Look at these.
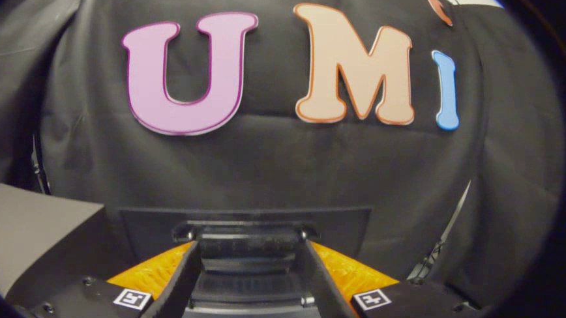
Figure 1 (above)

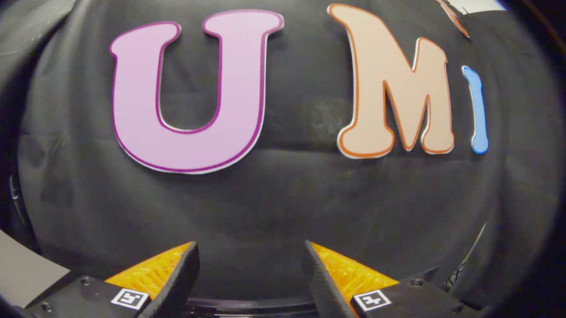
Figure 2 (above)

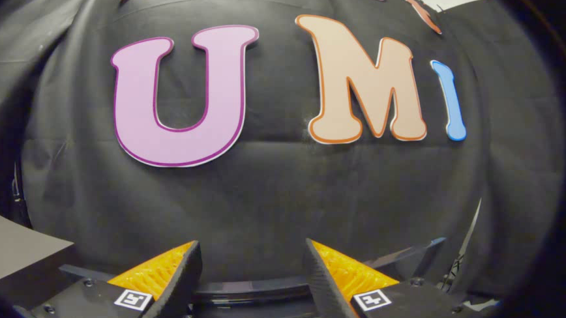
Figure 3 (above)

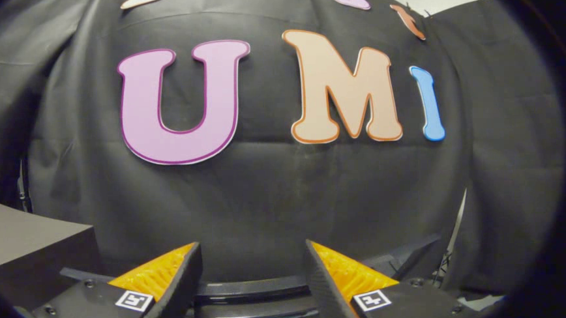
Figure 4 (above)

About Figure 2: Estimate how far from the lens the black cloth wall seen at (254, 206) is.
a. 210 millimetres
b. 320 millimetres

b

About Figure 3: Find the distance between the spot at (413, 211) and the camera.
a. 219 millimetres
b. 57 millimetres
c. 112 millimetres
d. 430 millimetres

d

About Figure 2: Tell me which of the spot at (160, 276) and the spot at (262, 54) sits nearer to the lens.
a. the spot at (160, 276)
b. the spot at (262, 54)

a

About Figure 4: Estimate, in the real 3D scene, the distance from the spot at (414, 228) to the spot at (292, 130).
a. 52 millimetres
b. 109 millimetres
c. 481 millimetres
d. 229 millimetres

c

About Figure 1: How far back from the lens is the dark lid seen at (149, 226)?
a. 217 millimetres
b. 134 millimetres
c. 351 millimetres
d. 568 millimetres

a

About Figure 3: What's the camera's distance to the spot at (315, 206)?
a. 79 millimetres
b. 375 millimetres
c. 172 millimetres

b

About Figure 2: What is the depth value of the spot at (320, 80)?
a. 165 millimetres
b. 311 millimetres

b

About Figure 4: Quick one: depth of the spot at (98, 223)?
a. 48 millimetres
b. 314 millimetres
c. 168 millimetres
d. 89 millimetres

b

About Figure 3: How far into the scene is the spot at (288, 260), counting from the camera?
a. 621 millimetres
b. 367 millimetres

b

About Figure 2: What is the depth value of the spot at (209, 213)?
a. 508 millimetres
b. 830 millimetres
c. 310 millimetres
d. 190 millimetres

c

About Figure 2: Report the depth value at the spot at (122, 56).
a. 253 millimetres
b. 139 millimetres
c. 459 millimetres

a

